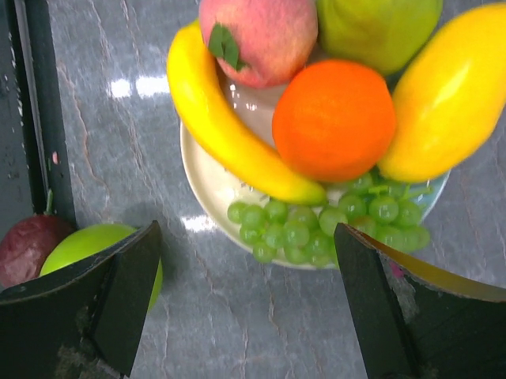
<question>Pushing the orange at (334, 116) rightward: does that bring it nearer the image centre?</question>
<answer>no</answer>
<question>If the arm slides the green apple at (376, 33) to the left in the image, does that move it away from or toward the banana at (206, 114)?</question>
<answer>toward</answer>
<question>If the image's left-right axis were kept as is, which side of the orange at (334, 116) would the banana be on: left or right?</question>
<answer>left</answer>
<question>Panning which way, right or left, would bring the green apple through the centre of the view before it exits?</question>
<answer>right</answer>
